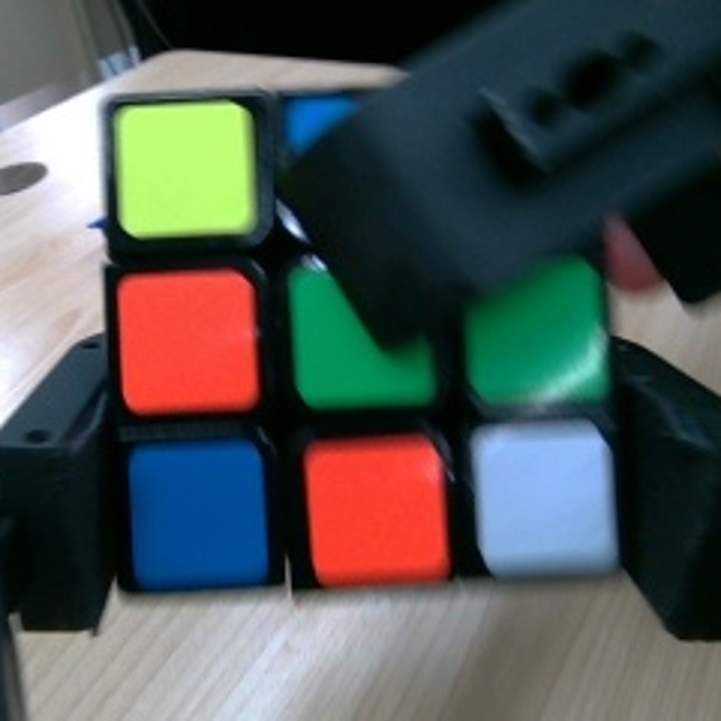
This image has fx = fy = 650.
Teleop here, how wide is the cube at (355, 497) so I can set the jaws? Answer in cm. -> ~1.7 cm
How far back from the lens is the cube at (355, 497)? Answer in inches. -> ~3.0 in
